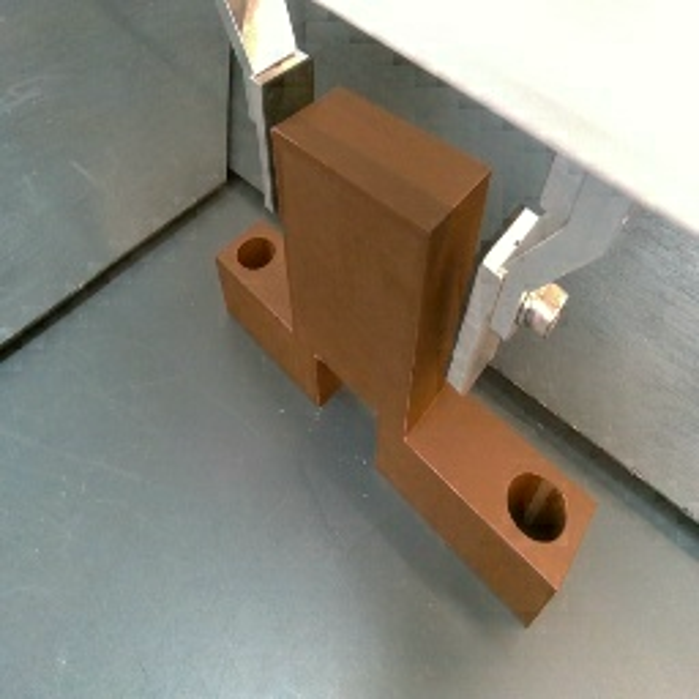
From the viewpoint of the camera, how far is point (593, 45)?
60 mm

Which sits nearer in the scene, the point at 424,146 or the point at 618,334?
the point at 424,146

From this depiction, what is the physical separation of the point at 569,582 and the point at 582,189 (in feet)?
0.395

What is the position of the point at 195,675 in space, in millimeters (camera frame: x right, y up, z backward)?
(-51, -84, -147)

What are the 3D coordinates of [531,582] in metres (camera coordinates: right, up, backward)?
(0.062, -0.056, -0.138)

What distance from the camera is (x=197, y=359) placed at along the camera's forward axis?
21.9cm

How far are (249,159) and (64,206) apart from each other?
0.110 meters

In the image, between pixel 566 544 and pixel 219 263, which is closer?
pixel 566 544

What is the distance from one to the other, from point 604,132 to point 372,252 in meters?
0.069

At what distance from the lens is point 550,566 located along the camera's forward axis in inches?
5.23

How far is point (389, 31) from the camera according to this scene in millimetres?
80

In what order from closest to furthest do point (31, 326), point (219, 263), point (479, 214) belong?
point (479, 214) < point (219, 263) < point (31, 326)

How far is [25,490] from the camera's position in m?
0.184

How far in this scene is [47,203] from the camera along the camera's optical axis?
0.230 metres

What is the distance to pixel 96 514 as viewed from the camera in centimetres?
17.8

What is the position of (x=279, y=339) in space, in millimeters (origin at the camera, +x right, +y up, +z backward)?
(-29, 4, -200)

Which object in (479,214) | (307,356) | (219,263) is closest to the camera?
(479,214)

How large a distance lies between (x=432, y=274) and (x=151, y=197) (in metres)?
0.208

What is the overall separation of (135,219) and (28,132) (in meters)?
0.059

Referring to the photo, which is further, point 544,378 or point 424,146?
point 544,378

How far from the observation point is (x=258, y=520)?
0.176m

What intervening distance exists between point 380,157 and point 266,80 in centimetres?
4.9

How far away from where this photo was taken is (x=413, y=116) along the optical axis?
22.6cm
